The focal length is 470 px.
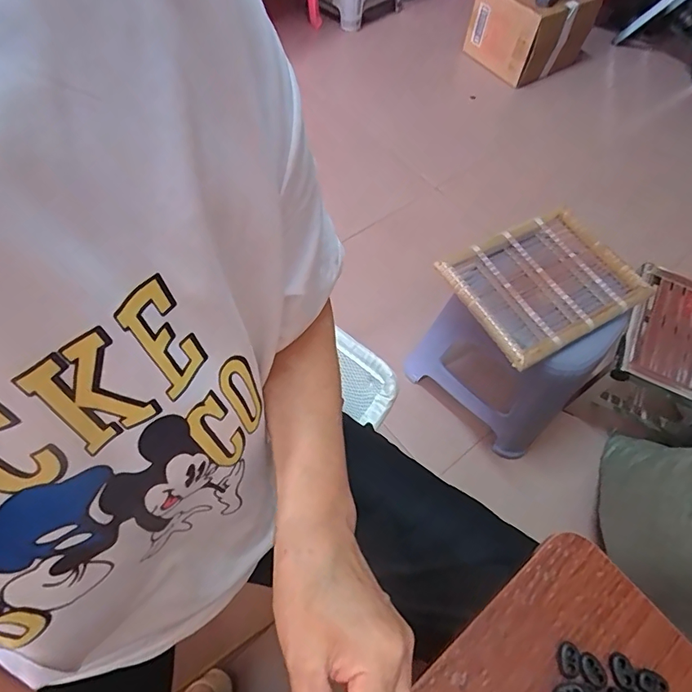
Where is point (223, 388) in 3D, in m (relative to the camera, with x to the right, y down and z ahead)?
(-0.071, 0.025, 0.273)

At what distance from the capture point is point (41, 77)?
16.0 cm

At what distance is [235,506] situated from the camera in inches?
13.42

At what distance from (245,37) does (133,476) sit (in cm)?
22.0

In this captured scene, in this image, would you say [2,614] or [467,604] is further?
[467,604]

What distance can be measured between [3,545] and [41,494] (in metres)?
0.03

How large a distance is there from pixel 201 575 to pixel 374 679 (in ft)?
0.66

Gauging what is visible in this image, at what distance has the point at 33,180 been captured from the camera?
162 millimetres

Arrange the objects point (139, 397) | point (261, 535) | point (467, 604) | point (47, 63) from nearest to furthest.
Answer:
point (47, 63)
point (139, 397)
point (261, 535)
point (467, 604)

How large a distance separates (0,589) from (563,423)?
103.6 cm

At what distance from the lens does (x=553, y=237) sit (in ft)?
2.81

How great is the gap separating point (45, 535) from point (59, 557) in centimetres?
1.9

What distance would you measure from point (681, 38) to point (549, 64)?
2.890 ft

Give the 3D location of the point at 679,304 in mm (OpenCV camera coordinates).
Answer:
(712, -88, 1005)

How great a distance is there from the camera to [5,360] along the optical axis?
0.17m

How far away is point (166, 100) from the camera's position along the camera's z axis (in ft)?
0.63

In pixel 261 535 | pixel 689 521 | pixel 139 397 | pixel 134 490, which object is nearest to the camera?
pixel 139 397

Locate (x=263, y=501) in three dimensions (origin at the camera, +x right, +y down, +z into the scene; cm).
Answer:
(-6.5, 12.2, 36.8)

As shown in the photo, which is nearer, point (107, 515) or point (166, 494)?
point (107, 515)

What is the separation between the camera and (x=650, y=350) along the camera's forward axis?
1.12m

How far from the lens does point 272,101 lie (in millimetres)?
225

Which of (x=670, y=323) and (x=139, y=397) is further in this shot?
(x=670, y=323)

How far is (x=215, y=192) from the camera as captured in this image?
219 millimetres
